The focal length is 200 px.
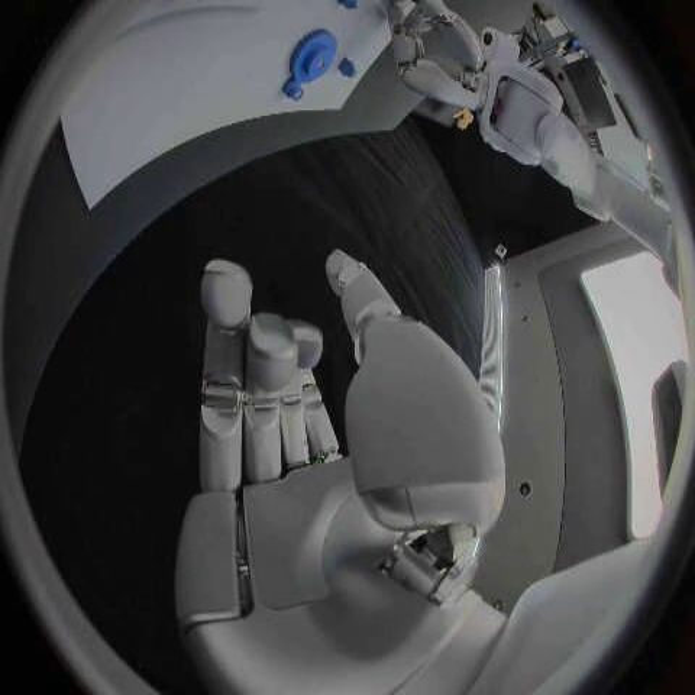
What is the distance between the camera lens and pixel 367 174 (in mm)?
1019

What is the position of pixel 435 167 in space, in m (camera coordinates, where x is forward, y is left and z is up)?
(1.727, -1.064, 1.632)

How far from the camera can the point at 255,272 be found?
599mm

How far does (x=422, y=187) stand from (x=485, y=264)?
156.5 centimetres

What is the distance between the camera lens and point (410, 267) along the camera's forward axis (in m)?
1.122

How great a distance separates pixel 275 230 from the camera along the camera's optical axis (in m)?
0.662

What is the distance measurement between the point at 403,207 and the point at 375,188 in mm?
254

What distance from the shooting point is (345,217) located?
0.876 metres

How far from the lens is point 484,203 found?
1809mm

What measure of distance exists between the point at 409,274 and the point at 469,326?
2.984ft

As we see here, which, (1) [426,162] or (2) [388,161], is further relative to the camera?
(1) [426,162]

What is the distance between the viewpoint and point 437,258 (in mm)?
1356

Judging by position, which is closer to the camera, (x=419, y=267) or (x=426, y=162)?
(x=419, y=267)

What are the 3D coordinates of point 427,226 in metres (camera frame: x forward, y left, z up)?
(1.344, -0.676, 0.750)

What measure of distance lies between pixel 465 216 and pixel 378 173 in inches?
68.01

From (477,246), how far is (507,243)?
42.5 centimetres

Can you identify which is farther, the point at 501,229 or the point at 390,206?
the point at 501,229

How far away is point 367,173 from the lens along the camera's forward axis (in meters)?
1.021

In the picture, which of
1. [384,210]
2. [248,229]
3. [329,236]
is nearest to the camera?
[248,229]

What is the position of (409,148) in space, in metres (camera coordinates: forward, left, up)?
(1.434, -0.638, 1.504)

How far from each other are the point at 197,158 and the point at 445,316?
4.809 ft

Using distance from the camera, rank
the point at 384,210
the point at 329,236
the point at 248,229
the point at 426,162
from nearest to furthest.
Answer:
the point at 248,229 < the point at 329,236 < the point at 384,210 < the point at 426,162

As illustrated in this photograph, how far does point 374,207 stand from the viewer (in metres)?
1.009
